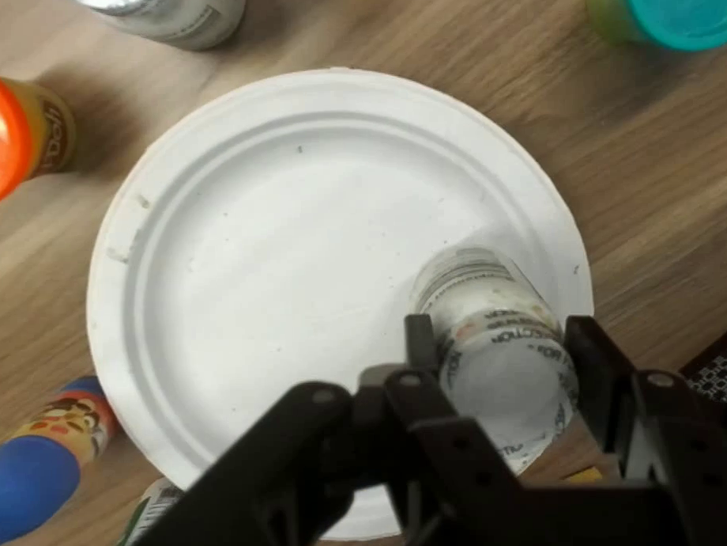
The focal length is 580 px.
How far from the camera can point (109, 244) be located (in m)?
0.241

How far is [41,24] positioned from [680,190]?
27.9cm

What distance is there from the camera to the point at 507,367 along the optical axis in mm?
147

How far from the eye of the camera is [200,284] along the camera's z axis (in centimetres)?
26.5

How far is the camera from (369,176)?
0.828 ft

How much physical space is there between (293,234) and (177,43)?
0.088m

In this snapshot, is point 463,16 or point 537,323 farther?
point 463,16

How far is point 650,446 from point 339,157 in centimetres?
18.2

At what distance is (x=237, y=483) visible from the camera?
0.311ft

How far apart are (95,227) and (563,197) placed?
0.681 ft

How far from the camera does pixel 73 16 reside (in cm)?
23.8

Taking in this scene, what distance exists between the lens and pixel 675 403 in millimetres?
113

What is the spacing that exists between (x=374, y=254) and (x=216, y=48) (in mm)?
108

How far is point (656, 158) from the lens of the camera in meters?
0.251

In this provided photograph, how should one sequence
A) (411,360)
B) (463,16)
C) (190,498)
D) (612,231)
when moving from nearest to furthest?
(190,498) < (411,360) < (463,16) < (612,231)

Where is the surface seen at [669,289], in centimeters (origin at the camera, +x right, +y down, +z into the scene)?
(14.5, 0.8, 26.8)

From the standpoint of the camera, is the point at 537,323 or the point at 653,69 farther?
the point at 653,69

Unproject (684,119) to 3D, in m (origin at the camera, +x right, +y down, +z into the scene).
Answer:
(0.140, -0.067, 0.246)

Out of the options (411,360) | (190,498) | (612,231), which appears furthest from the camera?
(612,231)

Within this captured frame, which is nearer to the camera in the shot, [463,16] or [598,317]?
[463,16]

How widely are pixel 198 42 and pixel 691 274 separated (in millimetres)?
236

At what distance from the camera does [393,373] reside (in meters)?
0.128

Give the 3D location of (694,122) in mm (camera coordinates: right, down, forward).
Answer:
(145, -66, 246)
